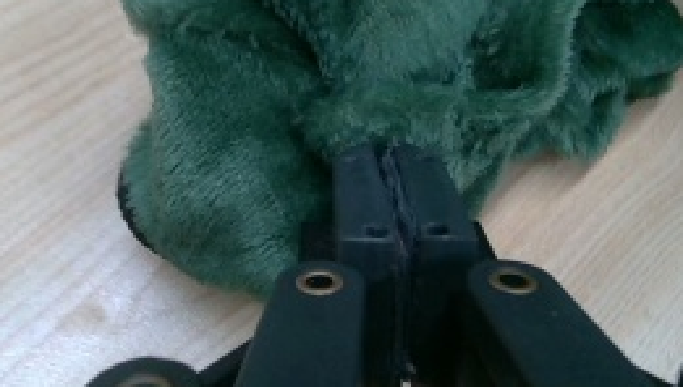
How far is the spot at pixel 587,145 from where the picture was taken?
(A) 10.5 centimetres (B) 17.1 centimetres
(B)

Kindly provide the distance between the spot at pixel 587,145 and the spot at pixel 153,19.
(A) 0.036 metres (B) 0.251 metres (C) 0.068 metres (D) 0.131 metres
(D)

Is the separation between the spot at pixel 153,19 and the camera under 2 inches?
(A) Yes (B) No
(B)

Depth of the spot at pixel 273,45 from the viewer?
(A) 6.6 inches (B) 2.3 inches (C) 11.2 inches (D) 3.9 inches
(D)

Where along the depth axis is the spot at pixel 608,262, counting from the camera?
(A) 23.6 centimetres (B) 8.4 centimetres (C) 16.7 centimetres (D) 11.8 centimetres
(C)

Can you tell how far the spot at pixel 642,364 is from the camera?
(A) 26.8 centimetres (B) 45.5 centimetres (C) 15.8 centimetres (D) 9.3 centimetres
(C)

